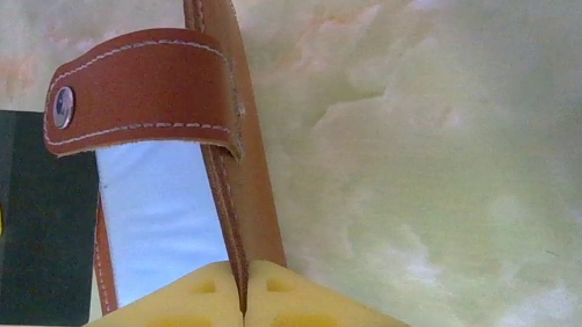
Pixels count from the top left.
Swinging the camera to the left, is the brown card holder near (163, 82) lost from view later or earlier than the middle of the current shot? Later
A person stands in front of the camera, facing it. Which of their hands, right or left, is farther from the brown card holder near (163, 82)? Left
